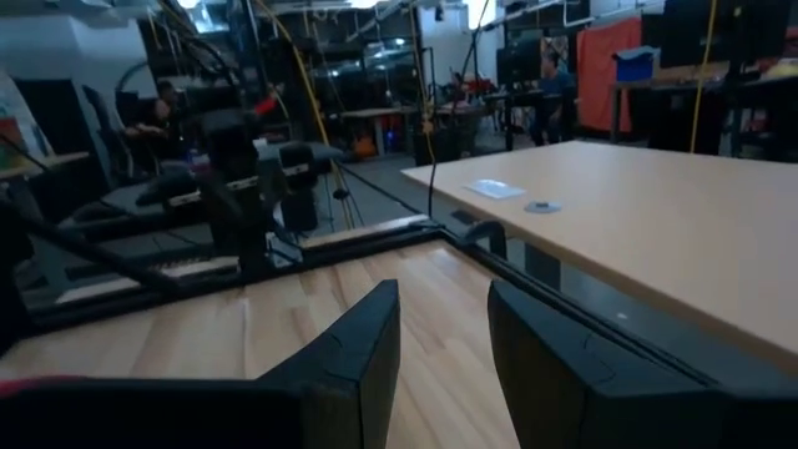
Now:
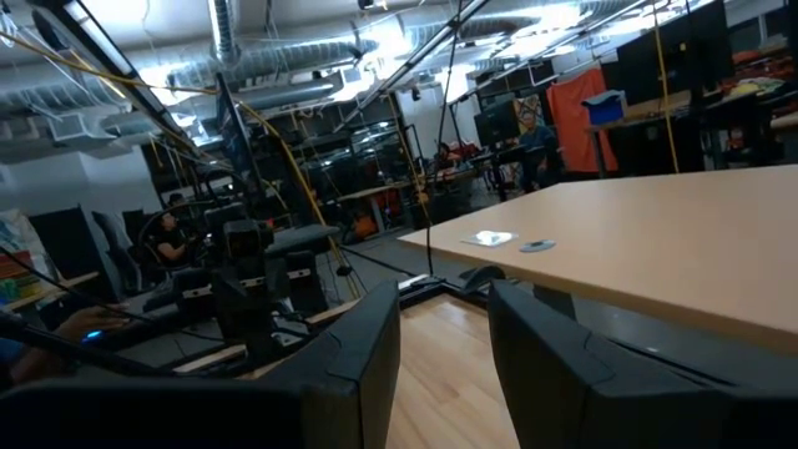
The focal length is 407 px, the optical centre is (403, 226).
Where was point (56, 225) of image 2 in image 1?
[45, 94]
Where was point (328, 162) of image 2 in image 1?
[336, 73]
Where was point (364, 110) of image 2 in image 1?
[382, 22]
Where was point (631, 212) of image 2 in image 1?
[642, 188]
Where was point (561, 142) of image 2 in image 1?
[580, 93]
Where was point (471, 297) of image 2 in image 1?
[469, 249]
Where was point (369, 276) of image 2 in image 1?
[365, 200]
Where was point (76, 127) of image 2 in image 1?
out of view
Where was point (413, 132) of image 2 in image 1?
[429, 56]
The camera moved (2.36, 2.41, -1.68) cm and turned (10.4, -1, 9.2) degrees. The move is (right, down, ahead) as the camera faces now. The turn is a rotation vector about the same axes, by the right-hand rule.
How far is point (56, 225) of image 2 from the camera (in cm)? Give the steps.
Match in image 1: (45, 94)
Lens distortion: small
With the camera's turn undone = (45, 94) rotated by (-10.4, 1, -9.2) degrees = (57, 228)
Shift in y = 228 - 225 = 3 px, too small to triangulate
Depth: about 354.8 cm
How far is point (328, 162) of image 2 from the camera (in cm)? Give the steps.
Match in image 1: (336, 73)
Lens distortion: small
With the camera's turn undone = (336, 73) rotated by (-10.4, 1, -9.2) degrees = (330, 164)
Shift in x = 330 - 328 = 2 px, too small to triangulate
Depth: about 563.4 cm
